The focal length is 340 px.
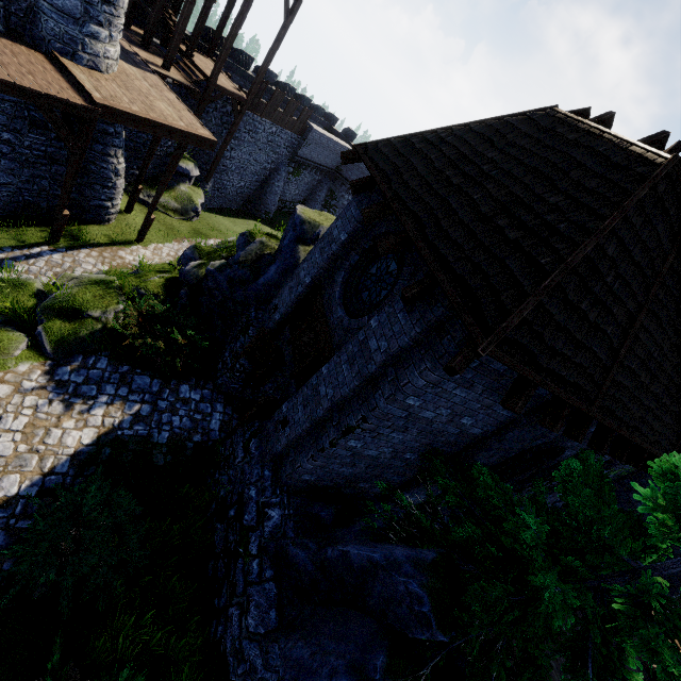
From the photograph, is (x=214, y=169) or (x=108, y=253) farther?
(x=214, y=169)

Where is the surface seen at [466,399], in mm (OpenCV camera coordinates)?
(2183, 1022, 5895)

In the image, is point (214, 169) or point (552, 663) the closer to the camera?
point (552, 663)

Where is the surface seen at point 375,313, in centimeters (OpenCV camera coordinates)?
(68, -53, 668)

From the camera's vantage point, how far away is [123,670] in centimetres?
483

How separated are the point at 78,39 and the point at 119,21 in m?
1.64

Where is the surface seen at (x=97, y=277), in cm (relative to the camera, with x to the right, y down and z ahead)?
(-739, -192, 1034)

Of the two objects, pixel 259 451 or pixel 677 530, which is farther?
pixel 259 451

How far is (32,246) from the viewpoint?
12695 mm

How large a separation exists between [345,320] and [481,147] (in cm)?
441

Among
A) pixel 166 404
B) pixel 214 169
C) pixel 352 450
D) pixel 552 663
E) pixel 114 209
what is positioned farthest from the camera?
pixel 214 169

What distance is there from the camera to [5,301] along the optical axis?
356 inches

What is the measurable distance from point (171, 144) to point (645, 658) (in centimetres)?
2528

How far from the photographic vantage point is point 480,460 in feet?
24.8

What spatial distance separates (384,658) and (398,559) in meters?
1.13

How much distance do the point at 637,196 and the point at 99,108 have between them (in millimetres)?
14060

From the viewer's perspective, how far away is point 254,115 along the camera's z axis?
78.3 ft

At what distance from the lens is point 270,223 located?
32.2m

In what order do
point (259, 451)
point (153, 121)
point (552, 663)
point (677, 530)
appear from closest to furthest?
1. point (677, 530)
2. point (259, 451)
3. point (552, 663)
4. point (153, 121)

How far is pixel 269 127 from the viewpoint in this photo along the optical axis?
84.5 ft

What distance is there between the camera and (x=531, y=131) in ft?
21.7

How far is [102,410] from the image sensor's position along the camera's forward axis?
8.30 m

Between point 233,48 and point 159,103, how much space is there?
15387mm
